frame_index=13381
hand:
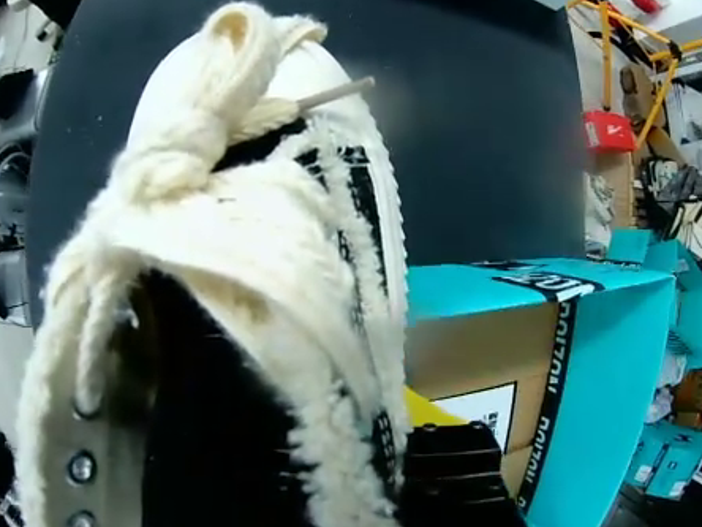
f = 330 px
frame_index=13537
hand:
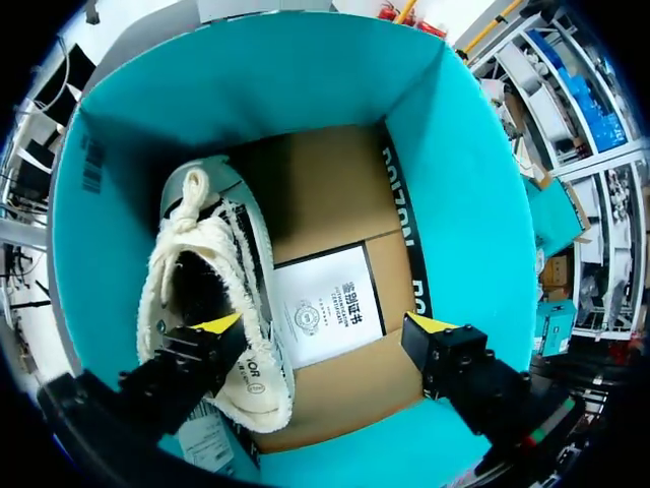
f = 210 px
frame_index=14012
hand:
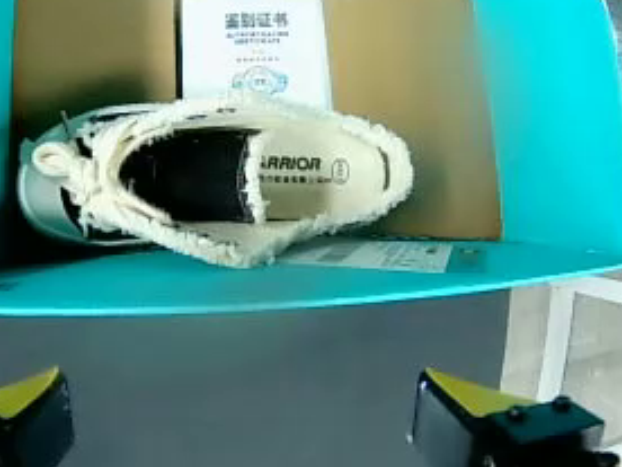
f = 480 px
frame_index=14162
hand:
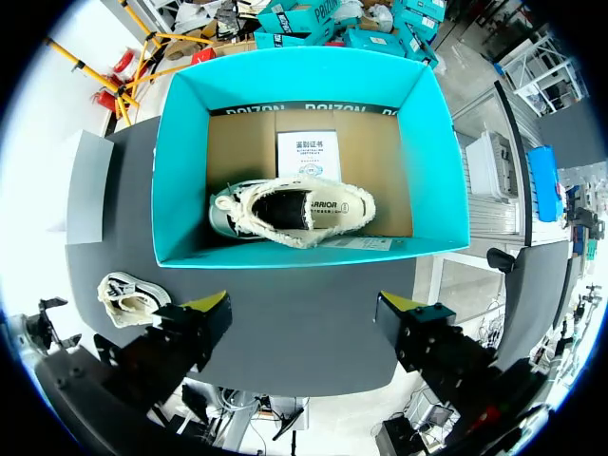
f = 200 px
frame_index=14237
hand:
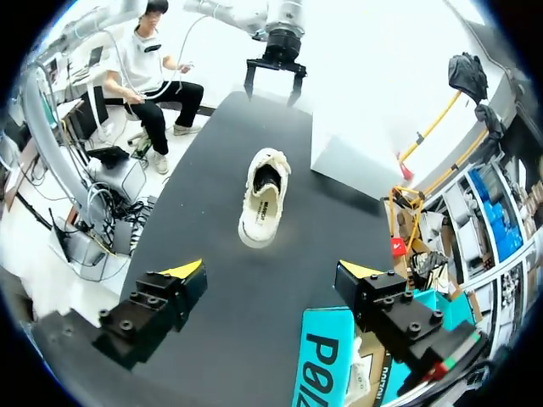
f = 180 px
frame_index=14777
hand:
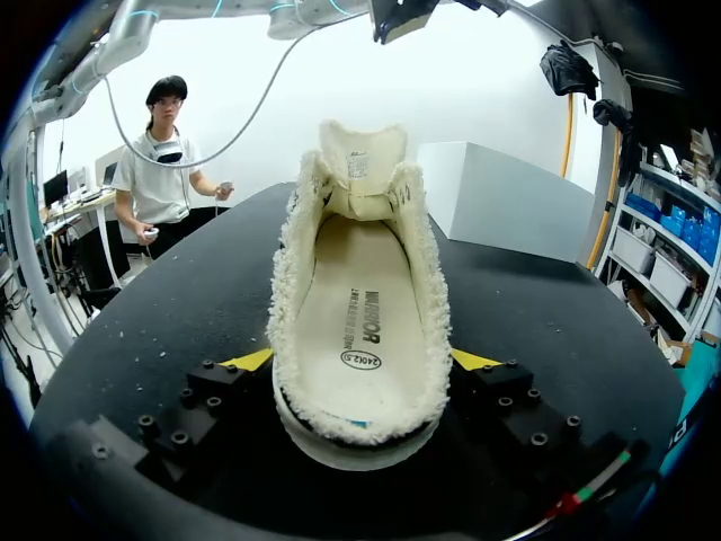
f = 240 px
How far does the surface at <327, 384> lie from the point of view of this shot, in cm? ~8.3 cm.
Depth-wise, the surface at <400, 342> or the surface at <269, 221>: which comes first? The surface at <400, 342>.
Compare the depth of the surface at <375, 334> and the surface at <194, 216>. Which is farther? The surface at <194, 216>.
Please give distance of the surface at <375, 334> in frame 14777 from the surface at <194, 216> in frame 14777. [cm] ~128.4 cm.
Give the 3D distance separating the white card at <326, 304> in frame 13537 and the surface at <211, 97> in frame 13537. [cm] ~22.1 cm.
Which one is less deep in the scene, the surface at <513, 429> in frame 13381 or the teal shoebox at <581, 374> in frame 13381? The teal shoebox at <581, 374> in frame 13381.
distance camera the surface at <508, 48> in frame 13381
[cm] ~30.7 cm.
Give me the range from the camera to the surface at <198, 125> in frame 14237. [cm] ~155.3 cm.
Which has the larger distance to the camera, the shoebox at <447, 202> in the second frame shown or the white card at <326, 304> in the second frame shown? The white card.
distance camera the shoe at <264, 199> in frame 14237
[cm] ~38.1 cm.
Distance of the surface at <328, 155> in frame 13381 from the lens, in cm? ~7.7 cm.
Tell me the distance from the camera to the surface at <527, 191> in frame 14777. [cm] ~27.2 cm.
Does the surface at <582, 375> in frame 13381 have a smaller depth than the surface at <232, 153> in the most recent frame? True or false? True.
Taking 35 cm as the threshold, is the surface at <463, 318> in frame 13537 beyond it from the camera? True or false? False.
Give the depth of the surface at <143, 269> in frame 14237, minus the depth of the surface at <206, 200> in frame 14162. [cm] -7.6 cm.
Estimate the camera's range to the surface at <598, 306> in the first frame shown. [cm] ~28.1 cm.
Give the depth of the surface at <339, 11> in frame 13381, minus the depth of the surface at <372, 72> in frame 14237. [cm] -73.3 cm.
